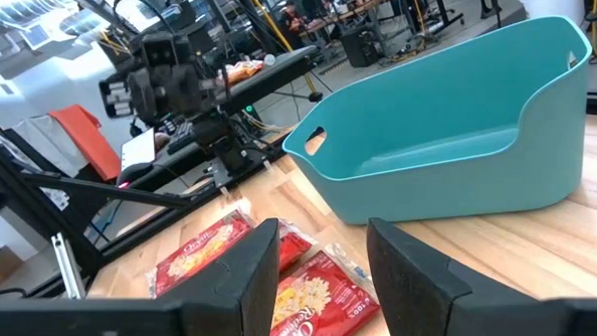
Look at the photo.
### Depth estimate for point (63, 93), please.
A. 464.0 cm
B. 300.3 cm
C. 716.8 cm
A

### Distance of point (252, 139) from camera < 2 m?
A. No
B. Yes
B

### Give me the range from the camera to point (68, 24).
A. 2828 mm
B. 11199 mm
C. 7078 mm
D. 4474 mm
D

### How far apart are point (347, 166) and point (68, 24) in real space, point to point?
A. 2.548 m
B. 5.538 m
B

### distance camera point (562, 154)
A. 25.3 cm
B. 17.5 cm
A

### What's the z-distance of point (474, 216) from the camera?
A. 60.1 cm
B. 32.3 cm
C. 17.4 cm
B

